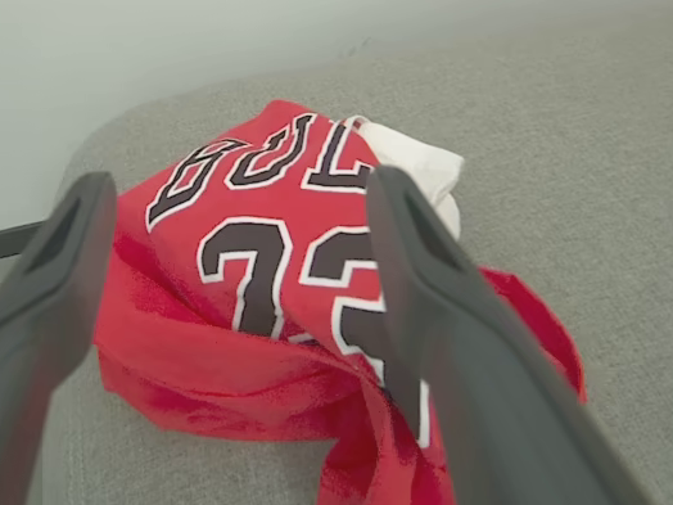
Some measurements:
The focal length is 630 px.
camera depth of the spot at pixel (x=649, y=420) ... 0.295 m
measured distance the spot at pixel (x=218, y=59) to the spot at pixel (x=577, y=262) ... 0.385 m
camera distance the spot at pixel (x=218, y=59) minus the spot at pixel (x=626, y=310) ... 0.264 m
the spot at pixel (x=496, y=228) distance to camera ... 0.348 m
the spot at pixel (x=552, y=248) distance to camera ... 0.343 m
